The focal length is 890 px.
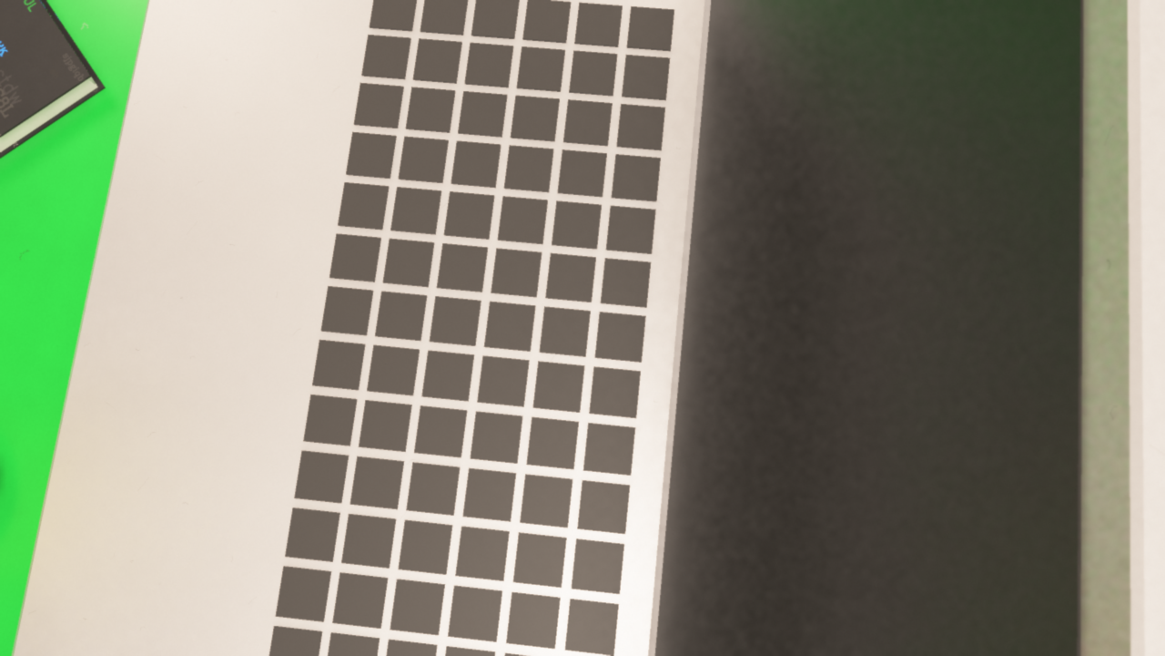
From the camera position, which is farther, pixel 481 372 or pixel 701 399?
pixel 481 372

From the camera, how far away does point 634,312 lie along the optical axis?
12.04 inches

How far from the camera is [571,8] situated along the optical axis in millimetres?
328

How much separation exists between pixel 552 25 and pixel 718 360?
0.479 feet

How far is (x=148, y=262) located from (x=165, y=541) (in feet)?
0.318

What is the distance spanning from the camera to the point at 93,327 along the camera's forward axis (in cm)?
31.3

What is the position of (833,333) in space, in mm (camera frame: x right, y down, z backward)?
(54, 1, -192)

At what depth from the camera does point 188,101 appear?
327 millimetres

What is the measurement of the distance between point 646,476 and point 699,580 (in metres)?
0.053

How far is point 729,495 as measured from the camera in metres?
0.236

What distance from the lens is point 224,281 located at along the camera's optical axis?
0.314 meters

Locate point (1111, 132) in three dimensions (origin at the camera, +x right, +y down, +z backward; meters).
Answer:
(0.072, -0.027, -0.122)

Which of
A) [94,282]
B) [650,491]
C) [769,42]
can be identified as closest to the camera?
[769,42]

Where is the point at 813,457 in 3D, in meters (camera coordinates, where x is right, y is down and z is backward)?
(0.050, 0.028, -0.193)

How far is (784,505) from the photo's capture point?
203mm

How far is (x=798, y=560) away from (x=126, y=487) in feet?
0.749

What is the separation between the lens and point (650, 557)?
291 mm

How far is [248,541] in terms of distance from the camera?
297 millimetres

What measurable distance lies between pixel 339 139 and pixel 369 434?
0.107 m

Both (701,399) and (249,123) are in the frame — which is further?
(249,123)

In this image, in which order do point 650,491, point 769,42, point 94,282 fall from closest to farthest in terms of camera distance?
point 769,42 → point 650,491 → point 94,282

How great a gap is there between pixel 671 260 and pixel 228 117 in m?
0.169
